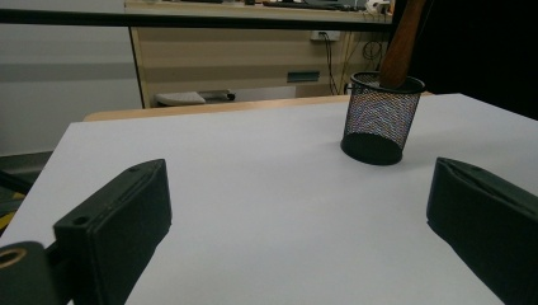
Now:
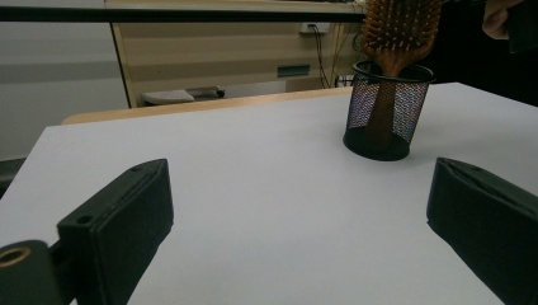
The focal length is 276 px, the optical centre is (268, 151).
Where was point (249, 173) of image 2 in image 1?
[251, 171]
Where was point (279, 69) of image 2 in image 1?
[289, 74]
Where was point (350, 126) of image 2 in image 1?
[348, 132]
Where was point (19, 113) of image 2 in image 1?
[40, 110]
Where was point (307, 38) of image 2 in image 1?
[318, 45]
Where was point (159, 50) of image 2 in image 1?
[173, 53]
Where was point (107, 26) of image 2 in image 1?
[125, 29]
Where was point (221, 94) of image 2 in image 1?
[231, 97]
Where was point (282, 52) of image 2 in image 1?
[292, 58]
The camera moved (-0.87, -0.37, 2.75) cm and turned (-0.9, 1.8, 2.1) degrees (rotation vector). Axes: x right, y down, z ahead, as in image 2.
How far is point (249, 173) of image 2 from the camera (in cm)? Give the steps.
In image 1: (251, 171)
Lens distortion: small
With the camera's turn undone = (251, 171) rotated by (0.9, -1.8, -2.1) degrees = (243, 167)
Parallax in x = 243 − 249 = -6 px, too small to triangulate
Depth ≈ 29.0 cm
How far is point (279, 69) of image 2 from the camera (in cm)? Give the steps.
In image 1: (289, 74)
Lens distortion: small
With the camera's turn undone = (289, 74) rotated by (0.9, -1.8, -2.1) degrees = (277, 69)
Parallax in x = 277 − 279 = -2 px, too small to triangulate
Depth ≈ 158.4 cm
